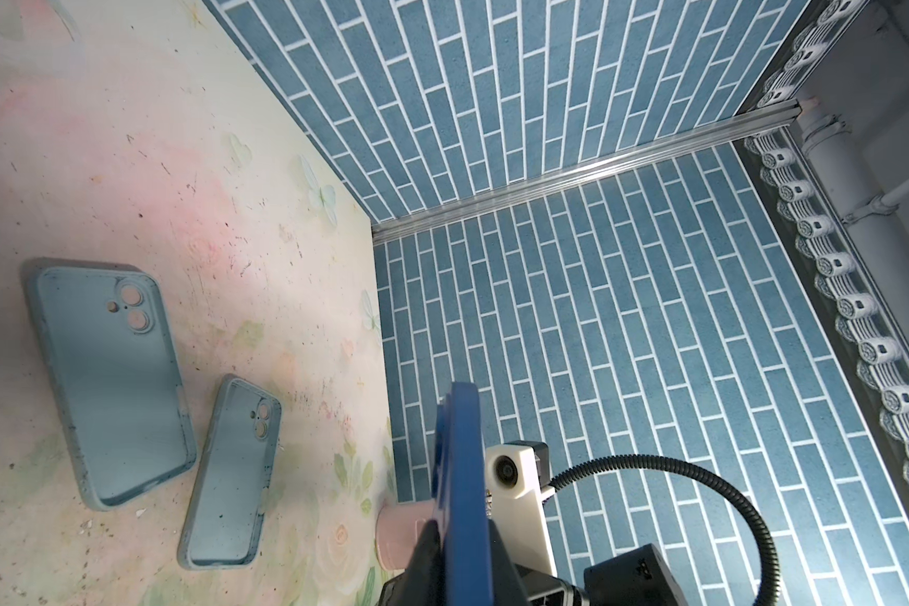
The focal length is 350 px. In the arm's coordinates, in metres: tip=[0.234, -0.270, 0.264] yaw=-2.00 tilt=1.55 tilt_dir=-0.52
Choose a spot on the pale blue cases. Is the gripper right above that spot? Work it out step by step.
Pale blue cases: pixel (113, 385)
Spot straight below the gripper: left of the image
Error right in the image: about 0.005 m
Error up in the image: about 0.140 m
Image right, in the arm's axes = (cos(yaw), sin(yaw)) = (cos(-2.00), sin(-2.00)) = (-0.416, -0.909)
Image up, in the arm's axes = (-sin(yaw), cos(yaw)) = (0.909, -0.416)
Move = error right * image right + error up * image up = 0.005 * (-0.416, -0.909) + 0.140 * (0.909, -0.416) = (0.125, -0.063) m
New position = tip + move = (0.234, -0.270) + (0.125, -0.063) = (0.359, -0.333) m
Length of the move = sqrt(0.125^2 + (-0.063)^2) = 0.140 m
Lined up (within 0.02 m)? 0.140 >= 0.02, so no
